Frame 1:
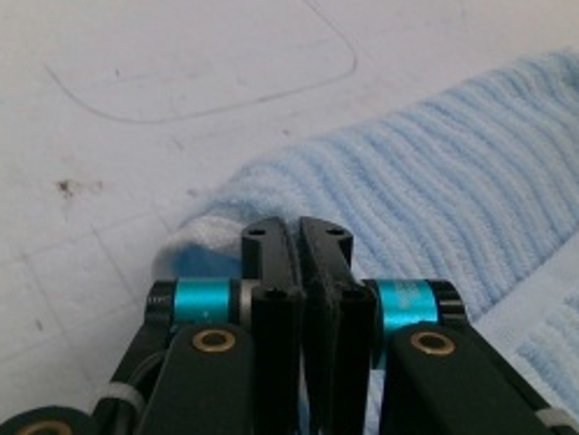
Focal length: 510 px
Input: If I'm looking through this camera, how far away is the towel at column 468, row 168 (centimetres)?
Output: 20.9
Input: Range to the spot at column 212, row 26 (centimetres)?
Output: 22.3
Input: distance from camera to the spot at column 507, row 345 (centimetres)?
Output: 16.4
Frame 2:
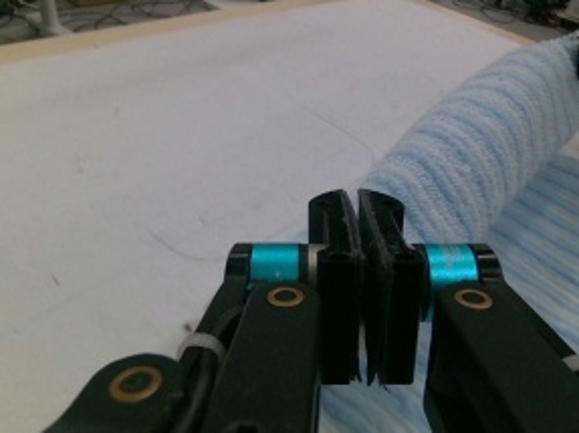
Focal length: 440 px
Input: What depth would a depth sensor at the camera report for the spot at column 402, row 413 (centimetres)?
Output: 15.2
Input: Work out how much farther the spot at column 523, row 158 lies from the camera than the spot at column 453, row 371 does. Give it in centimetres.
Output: 12.1
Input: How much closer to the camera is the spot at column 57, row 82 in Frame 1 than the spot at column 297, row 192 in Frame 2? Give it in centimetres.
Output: 6.9
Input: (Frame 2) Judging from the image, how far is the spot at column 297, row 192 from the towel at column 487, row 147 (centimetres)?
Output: 9.9
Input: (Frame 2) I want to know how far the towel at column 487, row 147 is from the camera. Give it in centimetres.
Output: 17.2
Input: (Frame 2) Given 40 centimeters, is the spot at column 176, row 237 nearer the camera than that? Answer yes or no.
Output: Yes
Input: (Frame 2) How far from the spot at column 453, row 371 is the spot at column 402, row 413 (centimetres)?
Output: 9.8
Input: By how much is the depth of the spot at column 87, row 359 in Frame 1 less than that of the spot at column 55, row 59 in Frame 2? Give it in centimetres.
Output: 19.9
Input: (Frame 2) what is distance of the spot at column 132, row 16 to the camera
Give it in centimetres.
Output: 200.9
